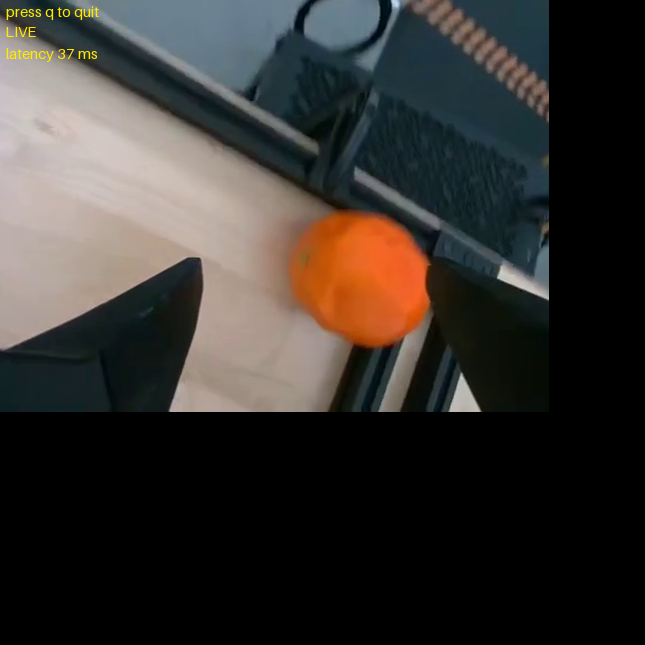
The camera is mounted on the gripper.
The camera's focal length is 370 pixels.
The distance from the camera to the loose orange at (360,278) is 18.4 centimeters.
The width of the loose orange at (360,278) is 7.7 centimeters.
